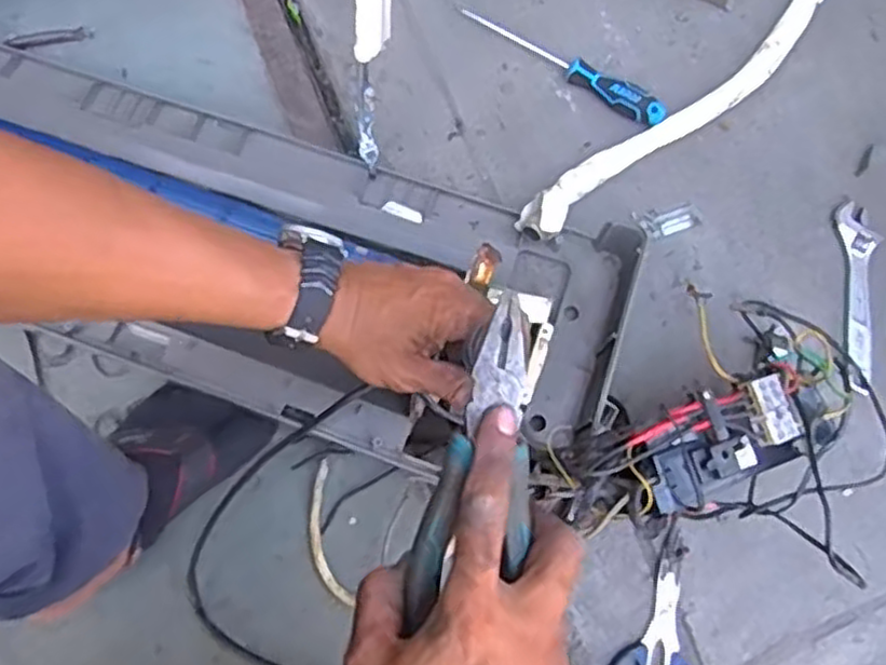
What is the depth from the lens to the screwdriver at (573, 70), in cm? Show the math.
Opposite edges: (461, 9), (665, 120)
Actual span across the view ≈ 25.2 cm
Apparent span = √((665 − 461)² + (120 − 9)²) = 232 px
Focal length ≈ 750 px
Depth = focal length × actual span ÷ apparent span = 750 × 25.2 ÷ 232 = 81.5 cm
